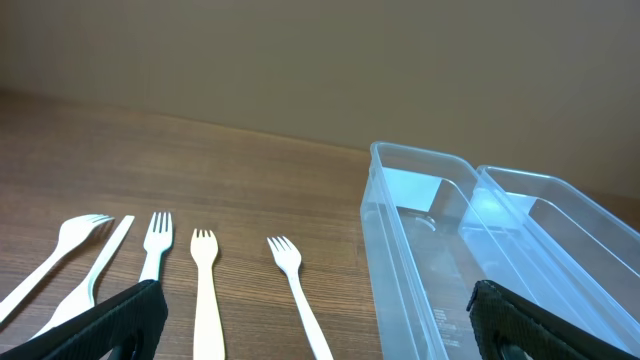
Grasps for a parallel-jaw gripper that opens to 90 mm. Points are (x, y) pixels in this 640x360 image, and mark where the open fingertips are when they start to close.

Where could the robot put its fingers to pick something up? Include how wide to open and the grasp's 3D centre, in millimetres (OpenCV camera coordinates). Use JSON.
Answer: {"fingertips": [[45, 244], [100, 248]], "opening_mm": 47, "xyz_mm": [-230, 61, 299]}

